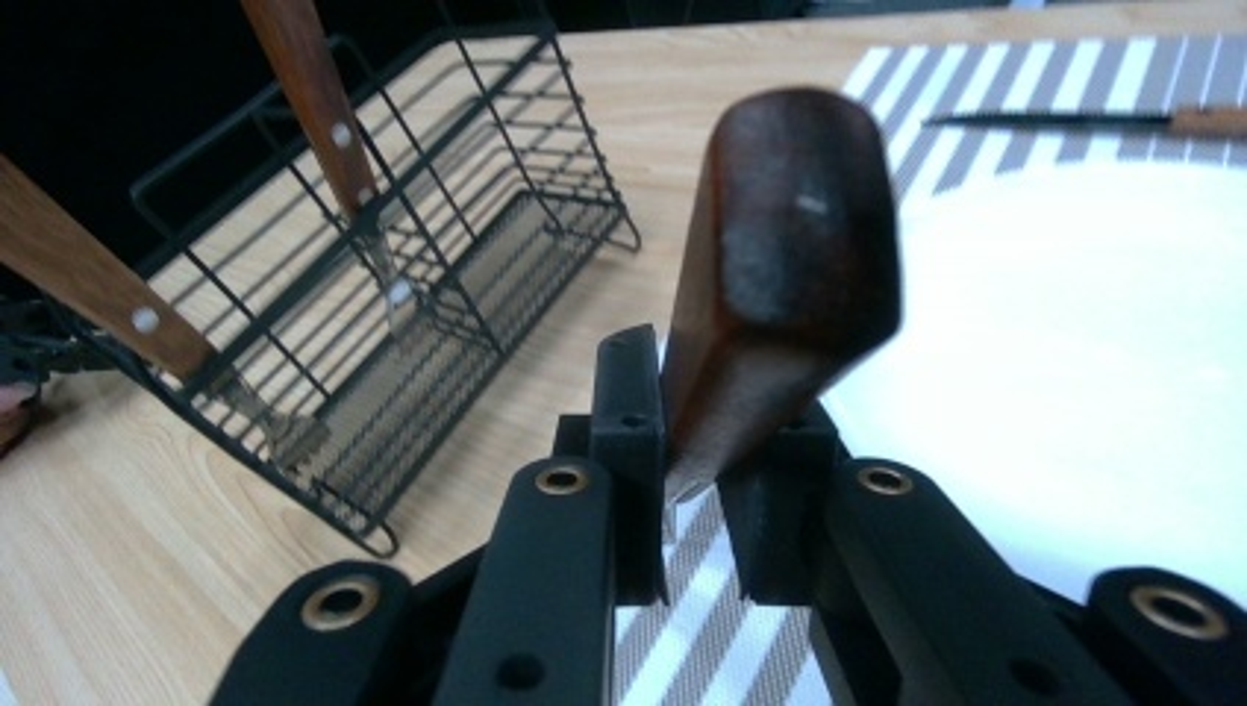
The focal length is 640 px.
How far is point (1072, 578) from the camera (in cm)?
18.2
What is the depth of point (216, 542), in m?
0.314
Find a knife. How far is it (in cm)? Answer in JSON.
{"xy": [1213, 125], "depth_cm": 27.6}
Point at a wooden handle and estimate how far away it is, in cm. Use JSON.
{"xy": [54, 254], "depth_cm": 14.1}
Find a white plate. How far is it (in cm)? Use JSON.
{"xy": [1051, 389], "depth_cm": 22.7}
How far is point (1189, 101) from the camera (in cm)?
30.0
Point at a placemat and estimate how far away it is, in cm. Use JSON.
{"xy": [707, 651], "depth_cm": 20.8}
